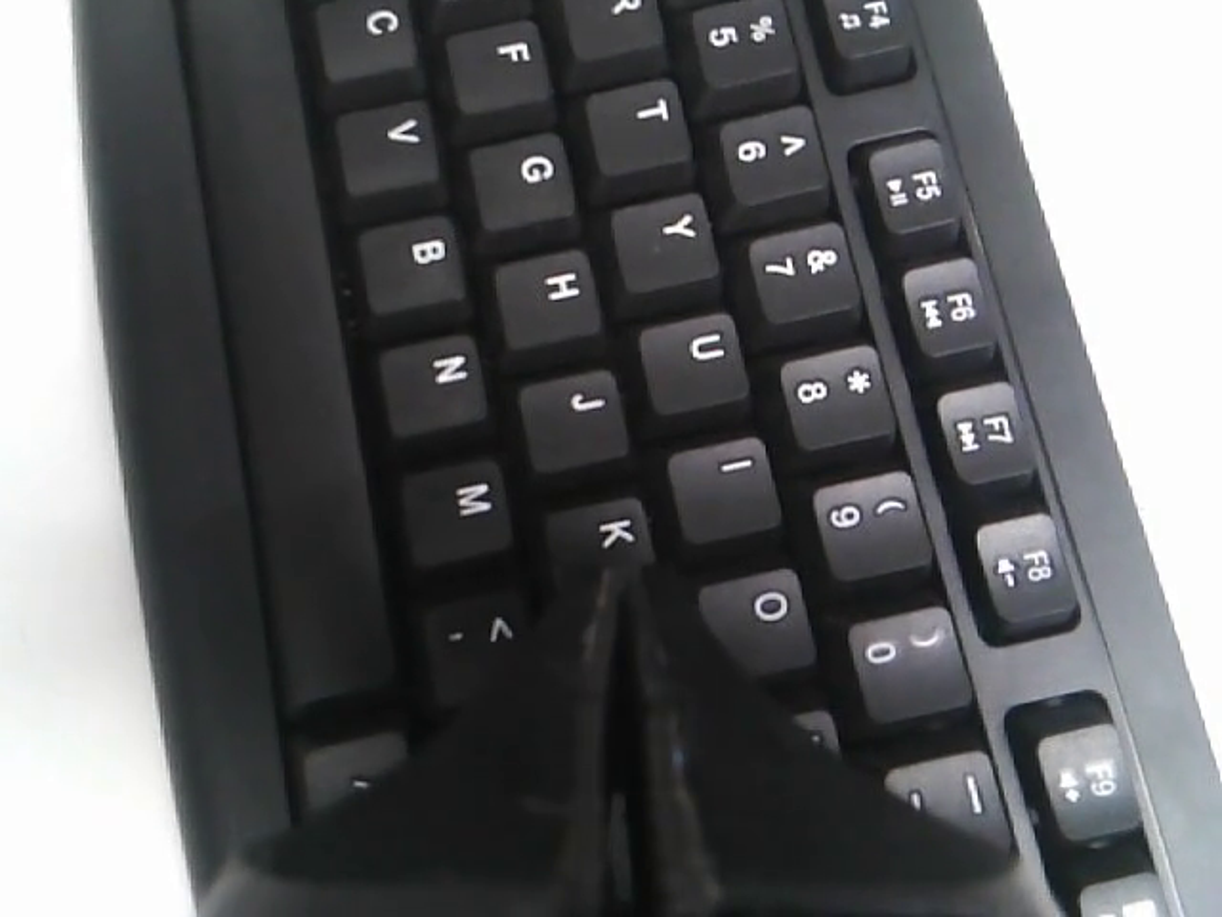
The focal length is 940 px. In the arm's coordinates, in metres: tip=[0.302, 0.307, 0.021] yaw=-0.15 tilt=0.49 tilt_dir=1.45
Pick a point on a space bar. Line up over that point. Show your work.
Space bar: pixel (329, 625)
Going straight down, the gripper lands at: (620, 673)
Gap right in the picture ≈ -0.041 m
Gap up in the picture ≈ 0.005 m
Picture right, in the arm's axes = (cos(yaw), sin(yaw)) = (cos(-0.15), sin(-0.15)) = (0.989, -0.149)
Picture up, in the arm's axes = (-sin(yaw), cos(yaw)) = (0.149, 0.989)
Move = gap right * picture right + gap up * picture up = -0.041 * (0.989, -0.149) + 0.005 * (0.149, 0.989) = (-0.040, 0.011) m
New position = tip + move = (0.302, 0.307) + (-0.040, 0.011) = (0.262, 0.318) m
Length of the move = sqrt((-0.040)^2 + 0.011^2) = 0.041 m
Lined up already (within 0.02 m)? 0.041 >= 0.02, so no
